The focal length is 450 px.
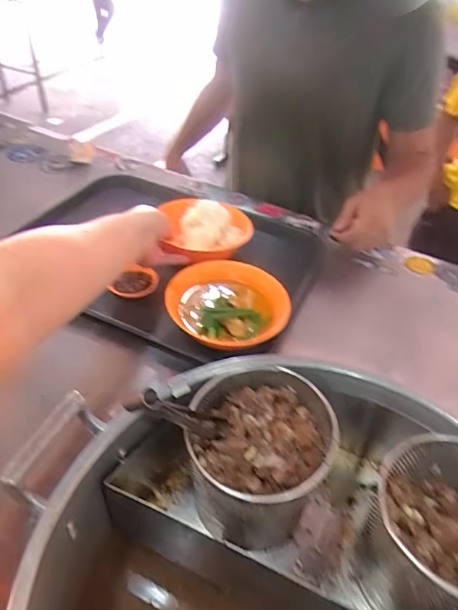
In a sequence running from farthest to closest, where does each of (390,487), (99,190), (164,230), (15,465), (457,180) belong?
(457,180), (99,190), (164,230), (390,487), (15,465)

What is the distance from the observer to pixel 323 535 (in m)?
0.522

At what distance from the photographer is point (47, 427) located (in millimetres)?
416

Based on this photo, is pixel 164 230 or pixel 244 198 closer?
pixel 164 230

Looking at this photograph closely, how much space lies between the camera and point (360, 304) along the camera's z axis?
0.742 m

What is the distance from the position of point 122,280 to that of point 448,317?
0.513m

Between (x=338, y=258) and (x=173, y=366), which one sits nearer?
(x=173, y=366)

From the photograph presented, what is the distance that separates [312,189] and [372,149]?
7.77 inches

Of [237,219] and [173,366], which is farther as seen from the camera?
[237,219]

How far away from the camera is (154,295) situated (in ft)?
2.100

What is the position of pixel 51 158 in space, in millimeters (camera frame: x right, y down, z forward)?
(-404, -333, 1023)

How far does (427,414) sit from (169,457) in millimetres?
311

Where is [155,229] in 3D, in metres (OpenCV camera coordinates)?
(-0.092, -0.095, 0.565)

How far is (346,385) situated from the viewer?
0.523 meters

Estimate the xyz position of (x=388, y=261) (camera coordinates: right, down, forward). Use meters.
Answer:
(0.278, -0.075, 0.783)

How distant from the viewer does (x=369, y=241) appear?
2.319 feet

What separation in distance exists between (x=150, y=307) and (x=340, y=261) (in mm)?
331

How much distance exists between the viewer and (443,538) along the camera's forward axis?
1.479ft

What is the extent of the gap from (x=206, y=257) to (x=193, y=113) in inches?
25.36

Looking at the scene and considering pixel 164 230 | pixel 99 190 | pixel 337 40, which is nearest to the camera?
pixel 164 230

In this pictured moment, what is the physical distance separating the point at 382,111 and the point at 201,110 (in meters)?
0.422

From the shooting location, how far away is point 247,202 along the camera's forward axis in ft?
2.994

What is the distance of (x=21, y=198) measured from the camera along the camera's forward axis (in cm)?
100.8
